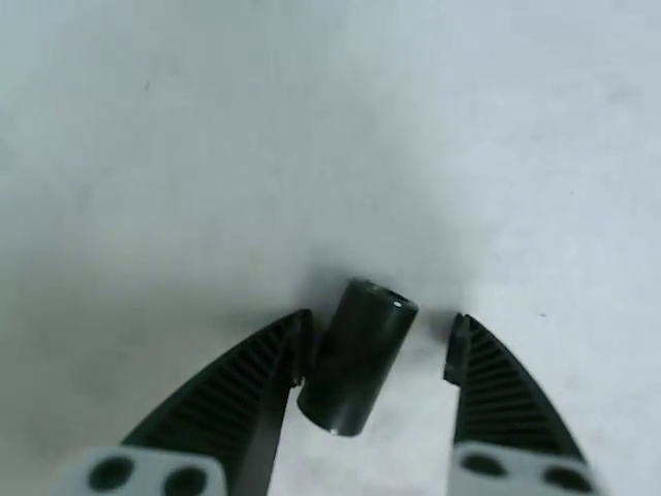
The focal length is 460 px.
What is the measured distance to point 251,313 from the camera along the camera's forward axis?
14.0 centimetres

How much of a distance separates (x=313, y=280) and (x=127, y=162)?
0.06 m

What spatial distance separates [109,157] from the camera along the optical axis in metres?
0.13

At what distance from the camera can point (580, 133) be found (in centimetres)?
13.1

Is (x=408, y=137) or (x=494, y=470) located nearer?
(x=494, y=470)

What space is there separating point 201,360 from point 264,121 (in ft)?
0.24

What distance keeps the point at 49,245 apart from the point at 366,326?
0.09 metres

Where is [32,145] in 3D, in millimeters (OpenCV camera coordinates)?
(-86, -29, 130)

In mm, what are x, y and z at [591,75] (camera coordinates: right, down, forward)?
(69, -47, 129)

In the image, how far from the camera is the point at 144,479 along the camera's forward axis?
0.240ft

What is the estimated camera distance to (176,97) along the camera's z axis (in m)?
0.13

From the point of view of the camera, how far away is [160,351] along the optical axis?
0.14 m

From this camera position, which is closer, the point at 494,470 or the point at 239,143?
the point at 494,470

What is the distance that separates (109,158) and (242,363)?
0.07 m

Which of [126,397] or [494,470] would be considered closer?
[494,470]

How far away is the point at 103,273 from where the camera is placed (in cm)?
13.8

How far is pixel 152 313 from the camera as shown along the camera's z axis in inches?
5.52

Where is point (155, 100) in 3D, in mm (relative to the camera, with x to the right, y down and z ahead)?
(-51, -40, 128)

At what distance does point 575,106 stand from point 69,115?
0.459 ft

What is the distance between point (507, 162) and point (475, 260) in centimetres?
2.9

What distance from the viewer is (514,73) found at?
12.8 cm
